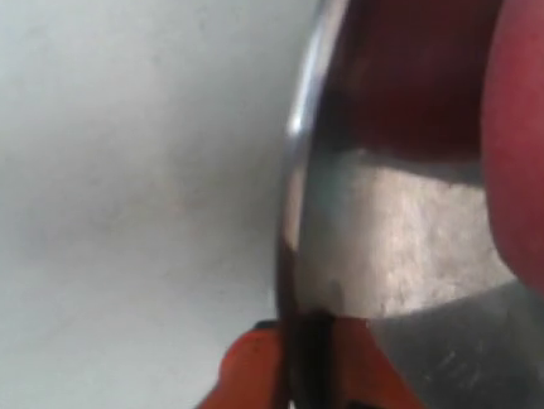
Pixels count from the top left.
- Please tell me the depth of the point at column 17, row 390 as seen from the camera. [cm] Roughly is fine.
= 13
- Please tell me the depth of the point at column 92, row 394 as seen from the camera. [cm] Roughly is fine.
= 14
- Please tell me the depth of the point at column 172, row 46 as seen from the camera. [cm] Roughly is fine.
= 11
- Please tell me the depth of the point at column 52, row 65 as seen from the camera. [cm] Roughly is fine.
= 11
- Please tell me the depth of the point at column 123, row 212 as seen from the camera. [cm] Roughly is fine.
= 12
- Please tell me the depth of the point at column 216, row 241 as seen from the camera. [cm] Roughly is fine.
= 13
